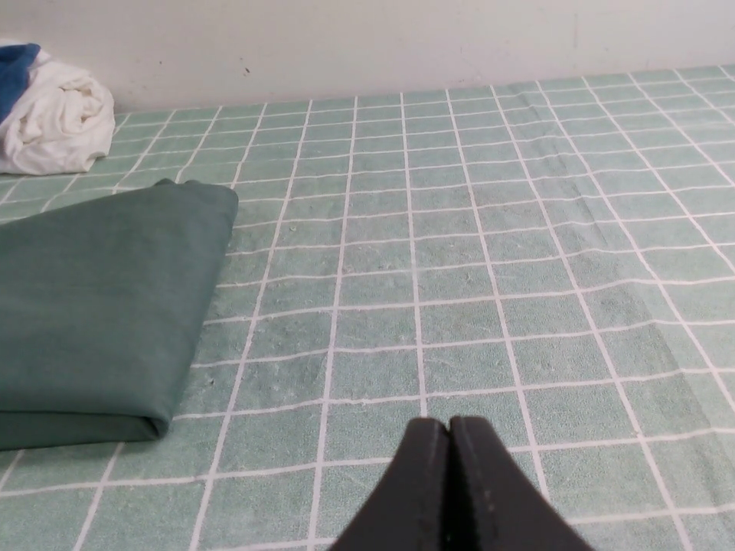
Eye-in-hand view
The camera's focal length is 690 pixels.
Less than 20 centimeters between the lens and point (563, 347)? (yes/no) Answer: no
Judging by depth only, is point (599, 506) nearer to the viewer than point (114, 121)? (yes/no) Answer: yes
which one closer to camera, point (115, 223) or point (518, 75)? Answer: point (115, 223)
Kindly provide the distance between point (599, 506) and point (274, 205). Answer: ~35.1 centimeters
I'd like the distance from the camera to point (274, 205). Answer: ~54.9 centimeters
